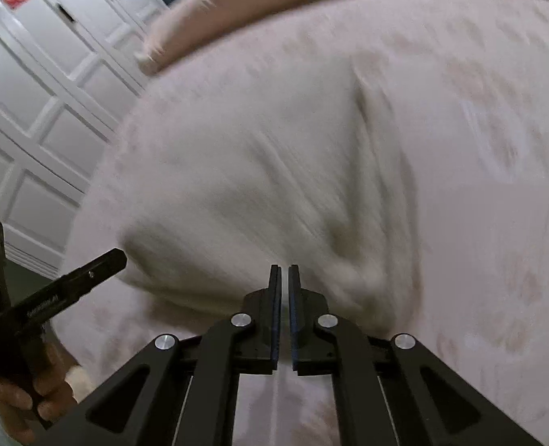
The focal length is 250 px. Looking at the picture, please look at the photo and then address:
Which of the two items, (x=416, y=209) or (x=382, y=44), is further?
(x=382, y=44)

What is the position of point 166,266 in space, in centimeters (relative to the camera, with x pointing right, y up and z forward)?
(-8.4, -3.4, 17.7)

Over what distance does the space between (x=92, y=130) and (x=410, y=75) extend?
54.88 inches

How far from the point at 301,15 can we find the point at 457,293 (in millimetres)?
624

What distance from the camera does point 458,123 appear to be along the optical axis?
167mm

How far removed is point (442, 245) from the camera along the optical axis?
14.3 cm

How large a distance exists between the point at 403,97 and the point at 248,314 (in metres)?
0.247

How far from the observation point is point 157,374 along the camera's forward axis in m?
0.055

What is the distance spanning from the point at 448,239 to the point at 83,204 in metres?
0.708

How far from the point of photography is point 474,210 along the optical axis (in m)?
0.138

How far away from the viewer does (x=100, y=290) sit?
0.988 ft

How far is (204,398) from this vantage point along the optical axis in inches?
1.89

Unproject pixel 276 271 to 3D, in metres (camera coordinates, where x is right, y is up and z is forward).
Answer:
(0.001, -0.024, 0.120)

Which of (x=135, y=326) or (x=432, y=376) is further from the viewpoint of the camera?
(x=135, y=326)

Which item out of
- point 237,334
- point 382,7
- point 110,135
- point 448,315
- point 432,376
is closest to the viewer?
point 432,376

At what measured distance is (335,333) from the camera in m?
0.074

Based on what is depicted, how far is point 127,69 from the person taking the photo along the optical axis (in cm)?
110.5

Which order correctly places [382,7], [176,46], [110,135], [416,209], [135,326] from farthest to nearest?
[110,135]
[176,46]
[382,7]
[135,326]
[416,209]

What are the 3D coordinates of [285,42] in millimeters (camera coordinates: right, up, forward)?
(18, 342, 376)

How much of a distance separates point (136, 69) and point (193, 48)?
3.032 feet

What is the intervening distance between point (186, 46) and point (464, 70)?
0.780 meters

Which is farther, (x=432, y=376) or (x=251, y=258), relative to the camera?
(x=251, y=258)

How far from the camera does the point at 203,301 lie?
0.182 m
